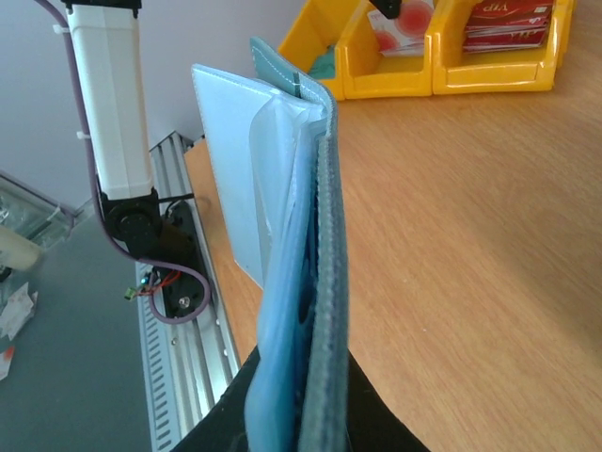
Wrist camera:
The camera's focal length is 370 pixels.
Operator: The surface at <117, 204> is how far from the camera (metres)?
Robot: 0.419 m
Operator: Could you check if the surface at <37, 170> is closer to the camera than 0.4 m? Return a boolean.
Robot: false
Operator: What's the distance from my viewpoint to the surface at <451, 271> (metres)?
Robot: 0.352 m
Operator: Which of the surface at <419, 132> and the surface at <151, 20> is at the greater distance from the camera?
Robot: the surface at <151, 20>
